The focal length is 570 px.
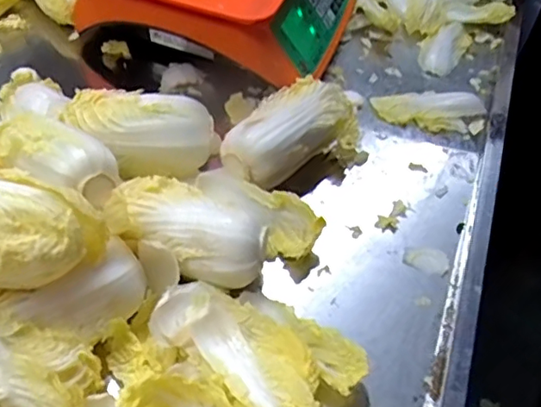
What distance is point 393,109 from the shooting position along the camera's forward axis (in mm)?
645

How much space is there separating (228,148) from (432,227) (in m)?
0.210

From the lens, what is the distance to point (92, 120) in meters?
0.518

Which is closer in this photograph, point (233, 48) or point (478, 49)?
point (233, 48)

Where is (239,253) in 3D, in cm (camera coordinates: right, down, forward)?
(-2.4, 4.0, 45.4)

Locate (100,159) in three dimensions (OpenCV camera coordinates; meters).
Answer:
(-0.138, -0.035, 0.466)

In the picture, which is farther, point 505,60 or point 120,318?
point 505,60

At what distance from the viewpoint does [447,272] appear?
0.522 m

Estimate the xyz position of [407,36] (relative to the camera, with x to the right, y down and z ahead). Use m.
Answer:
(0.176, -0.214, 0.738)

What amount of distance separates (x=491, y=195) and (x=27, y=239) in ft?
1.359

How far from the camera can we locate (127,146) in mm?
520

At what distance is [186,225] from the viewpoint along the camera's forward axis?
45.6 cm

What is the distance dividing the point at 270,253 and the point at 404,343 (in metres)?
0.138

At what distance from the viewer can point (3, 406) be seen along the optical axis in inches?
14.50

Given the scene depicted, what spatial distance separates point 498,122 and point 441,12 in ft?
0.629

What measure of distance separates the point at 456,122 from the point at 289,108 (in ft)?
0.698

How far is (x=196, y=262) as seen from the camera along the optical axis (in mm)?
456

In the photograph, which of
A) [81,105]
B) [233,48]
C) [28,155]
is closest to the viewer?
[28,155]

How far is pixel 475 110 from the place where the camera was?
64.9cm

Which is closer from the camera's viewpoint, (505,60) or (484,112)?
(484,112)

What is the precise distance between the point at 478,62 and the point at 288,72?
10.47 inches

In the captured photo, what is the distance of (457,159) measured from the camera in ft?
2.024

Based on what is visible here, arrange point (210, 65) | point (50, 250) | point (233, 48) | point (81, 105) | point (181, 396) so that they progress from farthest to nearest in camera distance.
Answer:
point (210, 65), point (233, 48), point (81, 105), point (181, 396), point (50, 250)
